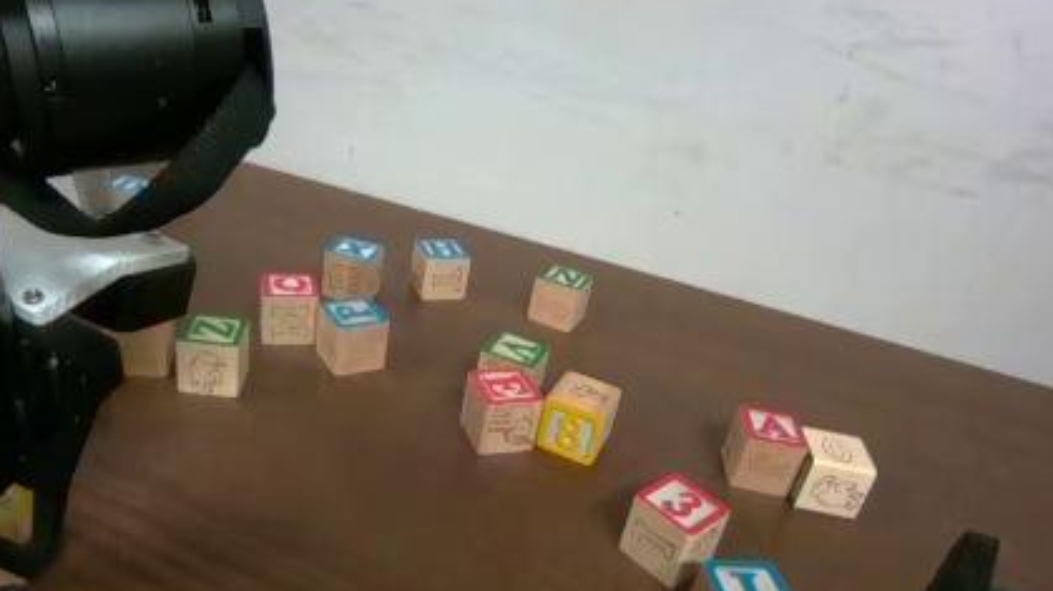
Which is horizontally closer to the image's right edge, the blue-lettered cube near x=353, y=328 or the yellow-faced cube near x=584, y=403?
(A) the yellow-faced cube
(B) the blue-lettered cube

A

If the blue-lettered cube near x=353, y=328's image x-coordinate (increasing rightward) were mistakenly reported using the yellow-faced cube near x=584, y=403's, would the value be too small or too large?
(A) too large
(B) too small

A

